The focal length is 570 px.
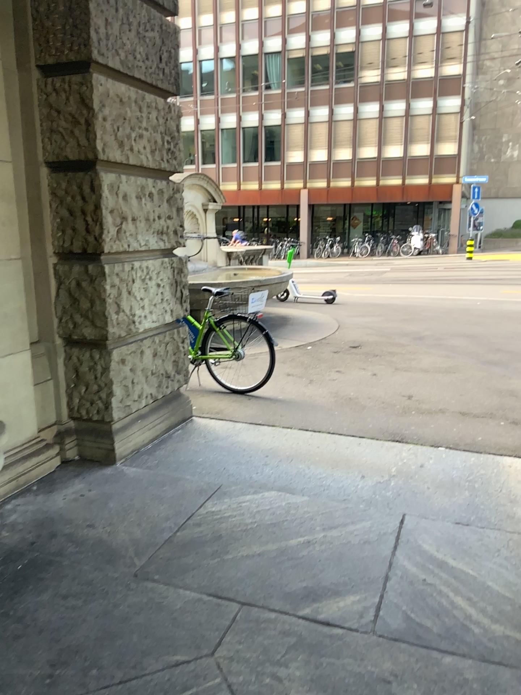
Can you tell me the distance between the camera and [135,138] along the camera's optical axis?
11.4ft

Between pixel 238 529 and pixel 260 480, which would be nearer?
pixel 238 529

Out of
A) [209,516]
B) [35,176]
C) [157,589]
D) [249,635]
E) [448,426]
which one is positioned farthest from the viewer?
[448,426]

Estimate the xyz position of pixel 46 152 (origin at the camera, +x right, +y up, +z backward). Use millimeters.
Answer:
(-1229, 1082, -3314)

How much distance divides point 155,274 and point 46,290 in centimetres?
70

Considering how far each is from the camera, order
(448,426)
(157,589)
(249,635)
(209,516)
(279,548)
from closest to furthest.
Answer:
1. (249,635)
2. (157,589)
3. (279,548)
4. (209,516)
5. (448,426)

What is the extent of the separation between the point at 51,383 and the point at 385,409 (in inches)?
97.0

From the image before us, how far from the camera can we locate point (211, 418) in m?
4.38

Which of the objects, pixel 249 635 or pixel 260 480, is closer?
pixel 249 635

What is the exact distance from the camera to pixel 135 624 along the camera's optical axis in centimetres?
207

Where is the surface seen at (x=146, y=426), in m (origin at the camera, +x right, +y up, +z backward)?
(-0.75, -0.57, -3.82)

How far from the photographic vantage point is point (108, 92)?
3242mm

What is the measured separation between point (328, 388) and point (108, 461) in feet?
7.05

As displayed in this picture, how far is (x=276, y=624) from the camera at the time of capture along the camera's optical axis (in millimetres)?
2072

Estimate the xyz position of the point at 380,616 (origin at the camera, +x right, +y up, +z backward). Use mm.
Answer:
(443, -1016, -2115)

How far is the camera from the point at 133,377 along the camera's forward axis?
3695 mm

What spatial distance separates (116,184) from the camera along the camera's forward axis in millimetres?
3383

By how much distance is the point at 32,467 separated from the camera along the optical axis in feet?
10.6

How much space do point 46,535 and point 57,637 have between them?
737mm

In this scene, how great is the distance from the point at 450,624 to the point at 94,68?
3152mm

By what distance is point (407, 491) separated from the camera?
3.10 meters

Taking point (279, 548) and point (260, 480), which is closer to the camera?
point (279, 548)

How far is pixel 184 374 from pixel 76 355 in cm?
87
